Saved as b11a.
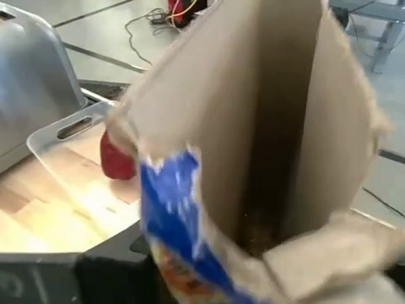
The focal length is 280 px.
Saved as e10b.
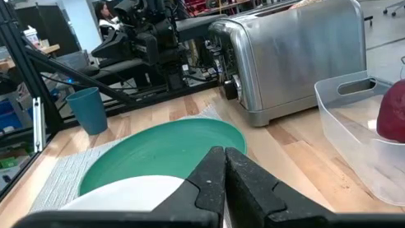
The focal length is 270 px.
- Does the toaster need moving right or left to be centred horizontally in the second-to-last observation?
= right
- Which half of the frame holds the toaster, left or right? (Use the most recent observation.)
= right
